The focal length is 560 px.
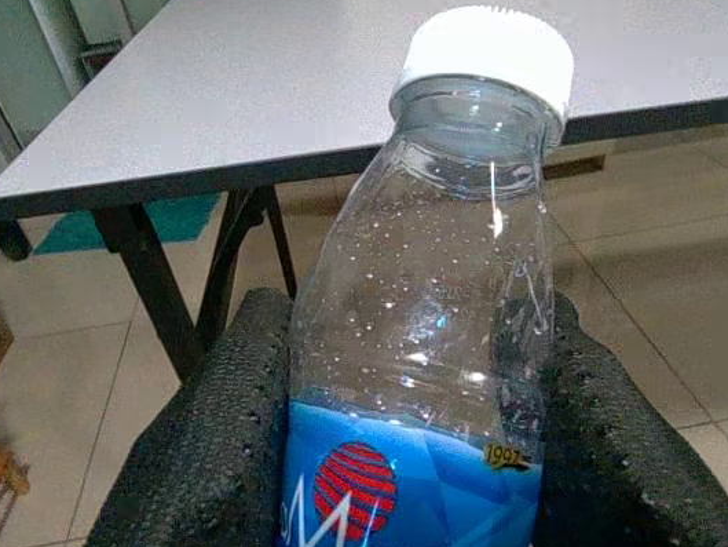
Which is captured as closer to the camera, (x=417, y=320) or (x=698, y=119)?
(x=417, y=320)

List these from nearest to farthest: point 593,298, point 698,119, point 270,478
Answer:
point 270,478 < point 698,119 < point 593,298

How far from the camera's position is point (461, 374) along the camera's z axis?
68 mm

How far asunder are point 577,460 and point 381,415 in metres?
0.02

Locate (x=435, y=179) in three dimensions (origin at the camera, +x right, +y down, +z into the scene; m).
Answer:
(0.010, -0.013, 0.078)

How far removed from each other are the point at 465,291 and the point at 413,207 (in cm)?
1.4

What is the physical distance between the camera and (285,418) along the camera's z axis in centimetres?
7.1

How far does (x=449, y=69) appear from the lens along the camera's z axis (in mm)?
75

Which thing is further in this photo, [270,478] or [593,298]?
[593,298]

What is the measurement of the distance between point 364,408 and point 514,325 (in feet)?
0.07

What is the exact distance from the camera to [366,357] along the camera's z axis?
0.07m

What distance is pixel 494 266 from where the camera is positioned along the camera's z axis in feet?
0.25

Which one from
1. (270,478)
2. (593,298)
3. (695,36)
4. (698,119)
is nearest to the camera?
(270,478)

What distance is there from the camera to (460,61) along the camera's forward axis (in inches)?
2.94

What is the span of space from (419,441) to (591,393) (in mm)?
22

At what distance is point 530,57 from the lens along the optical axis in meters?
0.07

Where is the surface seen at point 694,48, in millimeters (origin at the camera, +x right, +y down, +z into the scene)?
(235, -159, 392)

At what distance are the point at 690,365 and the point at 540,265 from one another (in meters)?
1.08

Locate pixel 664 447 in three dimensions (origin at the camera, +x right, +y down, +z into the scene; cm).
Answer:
(3.3, 1.9, 6.1)

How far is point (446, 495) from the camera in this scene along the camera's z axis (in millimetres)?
62

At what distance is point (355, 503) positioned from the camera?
0.205 ft

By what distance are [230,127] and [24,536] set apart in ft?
2.78

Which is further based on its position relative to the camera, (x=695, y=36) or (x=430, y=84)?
(x=695, y=36)
